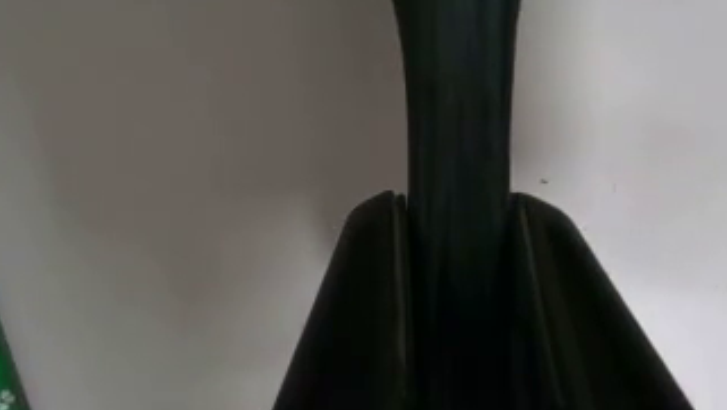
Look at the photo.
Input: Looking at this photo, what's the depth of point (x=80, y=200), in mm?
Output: Estimated at 164 mm.
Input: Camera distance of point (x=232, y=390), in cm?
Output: 17.7 cm or so.
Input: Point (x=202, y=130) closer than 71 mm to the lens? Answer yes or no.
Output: No
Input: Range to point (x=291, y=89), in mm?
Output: I'd say 163 mm.
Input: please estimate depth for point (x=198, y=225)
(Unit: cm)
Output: Around 16.9 cm.
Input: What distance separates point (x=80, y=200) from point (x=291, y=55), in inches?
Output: About 2.2 in.
